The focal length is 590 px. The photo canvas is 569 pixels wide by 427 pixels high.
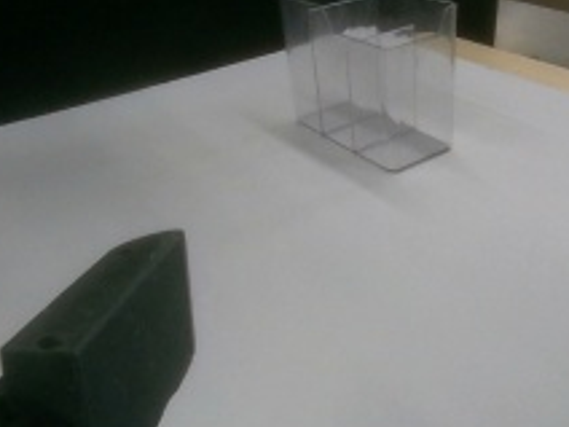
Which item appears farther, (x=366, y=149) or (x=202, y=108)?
(x=202, y=108)

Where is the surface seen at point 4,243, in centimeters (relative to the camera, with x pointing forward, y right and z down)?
(37.8, -16.9, 1.8)

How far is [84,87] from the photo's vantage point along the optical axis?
38.56 inches

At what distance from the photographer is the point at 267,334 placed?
0.917 ft

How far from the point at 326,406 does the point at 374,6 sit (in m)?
0.297

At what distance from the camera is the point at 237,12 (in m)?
1.019

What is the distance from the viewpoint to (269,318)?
0.289 meters

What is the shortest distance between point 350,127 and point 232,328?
0.610ft

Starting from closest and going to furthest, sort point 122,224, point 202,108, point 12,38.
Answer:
point 122,224, point 202,108, point 12,38

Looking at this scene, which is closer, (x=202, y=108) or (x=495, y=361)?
(x=495, y=361)

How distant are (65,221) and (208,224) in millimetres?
95

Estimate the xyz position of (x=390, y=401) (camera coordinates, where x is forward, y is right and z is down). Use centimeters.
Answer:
(23.5, 4.4, 7.7)

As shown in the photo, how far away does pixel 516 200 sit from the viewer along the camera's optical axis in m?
0.345

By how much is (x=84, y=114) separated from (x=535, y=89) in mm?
396

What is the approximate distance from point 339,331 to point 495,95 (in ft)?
0.986

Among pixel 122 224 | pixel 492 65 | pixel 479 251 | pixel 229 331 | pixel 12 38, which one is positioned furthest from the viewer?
pixel 12 38

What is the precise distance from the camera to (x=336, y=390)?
0.244 m

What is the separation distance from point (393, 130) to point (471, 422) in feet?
0.692

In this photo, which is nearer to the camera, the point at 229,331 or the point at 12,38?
the point at 229,331

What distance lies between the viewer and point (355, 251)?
0.325 meters

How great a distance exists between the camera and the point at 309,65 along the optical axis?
0.429m

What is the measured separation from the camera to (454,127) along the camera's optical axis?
0.438 m

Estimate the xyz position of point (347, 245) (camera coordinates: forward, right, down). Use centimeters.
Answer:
(32.9, 3.7, 1.8)
